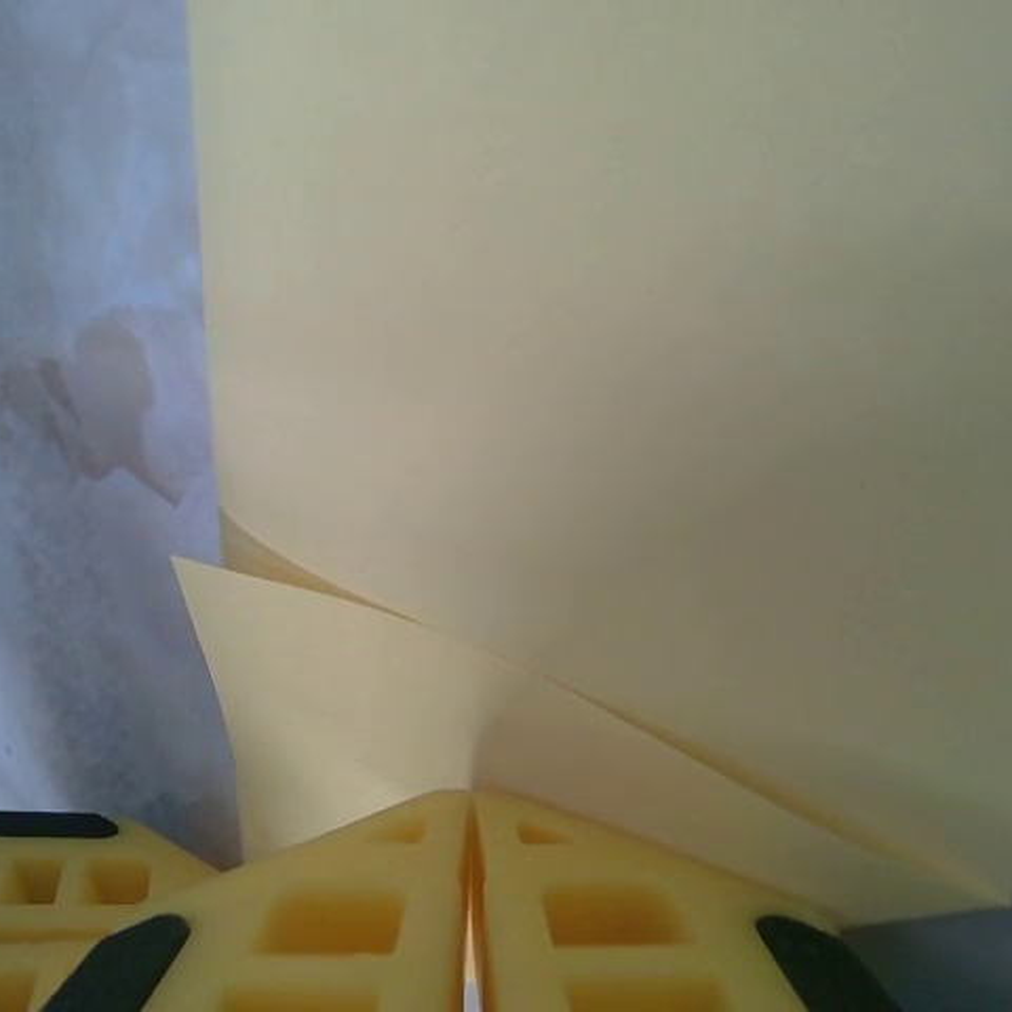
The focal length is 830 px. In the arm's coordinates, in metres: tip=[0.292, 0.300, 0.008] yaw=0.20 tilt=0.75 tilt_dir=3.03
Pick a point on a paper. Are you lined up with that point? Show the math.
Paper: pixel (367, 696)
Going straight down, the gripper lands at: (478, 828)
Error right in the image ≈ -0.017 m
Error up in the image ≈ 0.011 m
Image right, in the arm's axes = (cos(yaw), sin(yaw)) = (cos(0.20), sin(0.20)) = (0.980, 0.199)
Image up, in the arm's axes = (-sin(yaw), cos(yaw)) = (-0.199, 0.980)
Move = error right × image right + error up × image up = -0.017 × (0.980, 0.199) + 0.011 × (-0.199, 0.980) = (-0.019, 0.007) m
New position = tip + move = (0.292, 0.300) + (-0.019, 0.007) = (0.273, 0.307) m
Distance to move = √((-0.019)² + 0.007²) = 0.02025 m
Lined up (within 0.02 m)? 0.02025 ≥ 0.02, so no
